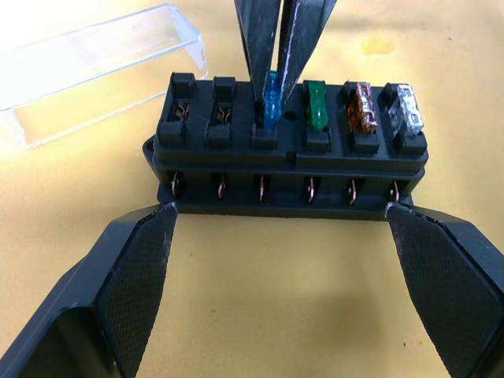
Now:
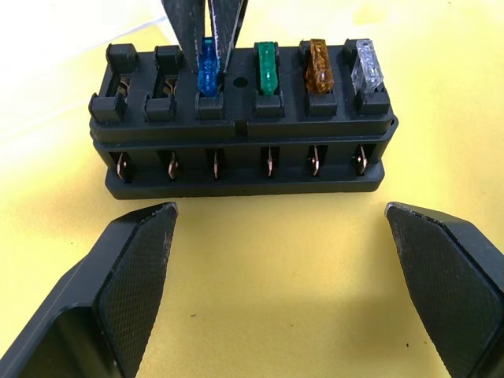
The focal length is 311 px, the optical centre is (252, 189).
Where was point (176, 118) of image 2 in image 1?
[233, 145]
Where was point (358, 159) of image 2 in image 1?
[391, 192]
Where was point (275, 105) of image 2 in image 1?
[324, 141]
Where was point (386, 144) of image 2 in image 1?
[417, 181]
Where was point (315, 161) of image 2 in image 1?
[352, 191]
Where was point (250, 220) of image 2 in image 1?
[288, 241]
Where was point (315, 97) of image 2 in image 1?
[360, 136]
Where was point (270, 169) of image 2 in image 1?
[311, 196]
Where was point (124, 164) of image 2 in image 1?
[177, 181]
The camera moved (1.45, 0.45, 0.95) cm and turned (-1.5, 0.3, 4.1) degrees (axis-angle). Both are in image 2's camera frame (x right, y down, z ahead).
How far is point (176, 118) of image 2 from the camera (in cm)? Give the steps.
Match in image 1: (233, 145)
Lens distortion: small
With the camera's turn undone = (233, 145) rotated by (1.5, -0.3, -4.1) degrees = (228, 138)
Disparity in x = 228 - 176 = 52 px
Pixels from centre = 228 - 252 = -24 px
Depth = (focal length · move right - pixels from centre · move ahead) / disparity = (311 · 1.45 - (-24) · 0.95) / 52 = (450.95 - (-22.8)) / 52 = 473.75 / 52 = 9.1 cm
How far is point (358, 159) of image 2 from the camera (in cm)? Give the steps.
Match in image 1: (391, 192)
Lens distortion: small
With the camera's turn undone = (391, 192) rotated by (1.5, -0.3, -4.1) degrees = (389, 174)
Disparity in x = 389 - 358 = 31 px
Pixels from centre = 389 - 252 = 137 px
Depth = (focal length · move right - pixels from centre · move ahead) / disparity = (311 · 1.45 - 137 · 0.95) / 31 = (450.95 - 130.15) / 31 = 320.8 / 31 = 10.3 cm
